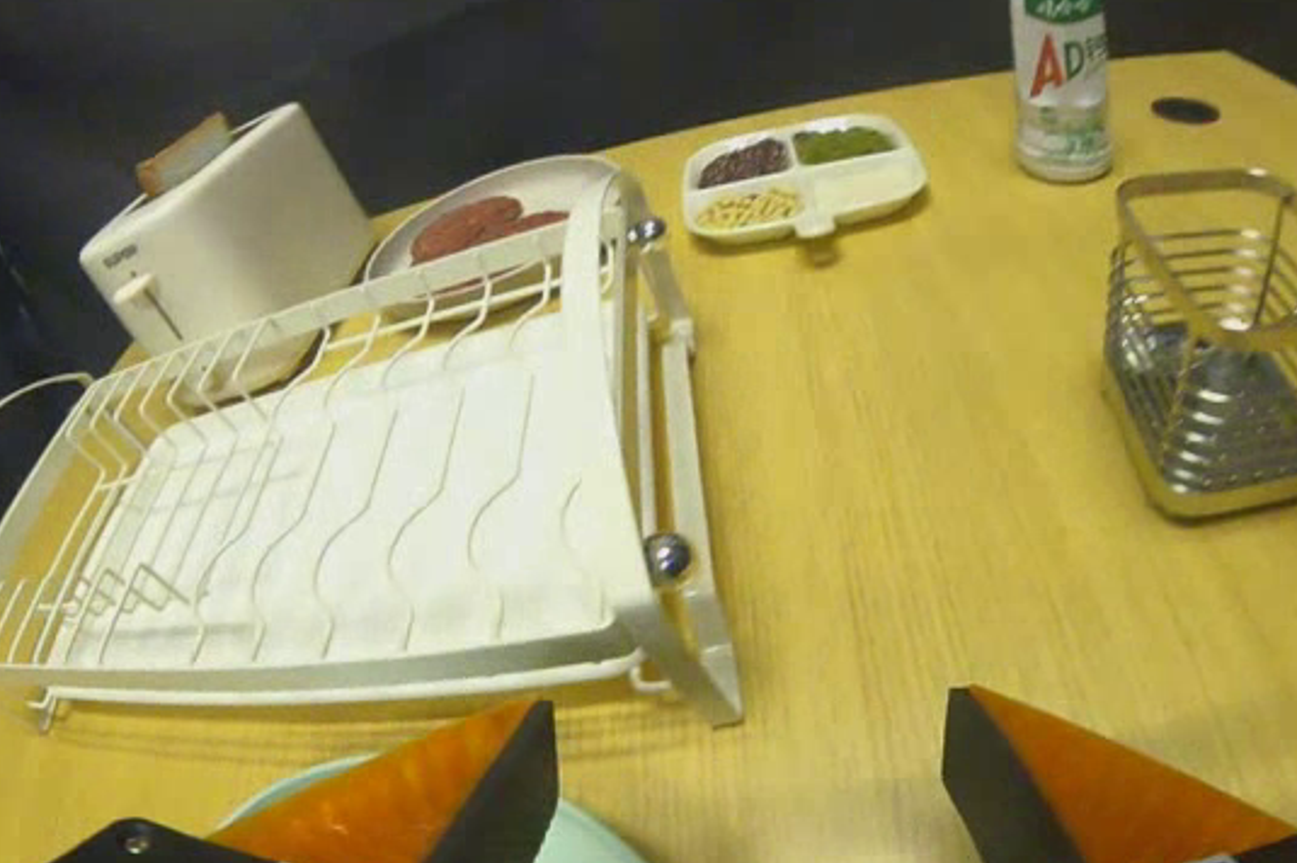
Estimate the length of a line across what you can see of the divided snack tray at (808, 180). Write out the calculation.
Physical size ≈ 15.6 cm
Opposite edges: (684, 204), (922, 160)
Size in the image = √((922 - 684)² + (204 - 160)²) = 242 px
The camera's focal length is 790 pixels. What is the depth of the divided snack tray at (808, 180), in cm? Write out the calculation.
Depth = focal length × physical size / size in the image = 790 × 15.6 / 242 = 50.9 cm
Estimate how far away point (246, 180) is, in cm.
44.0
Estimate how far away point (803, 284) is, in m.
0.41
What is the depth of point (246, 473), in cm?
37.8
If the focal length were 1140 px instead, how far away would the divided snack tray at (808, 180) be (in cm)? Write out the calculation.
Depth = focal length × physical size / size in the image = 1140 × 15.6 / 242 = 73.5 cm
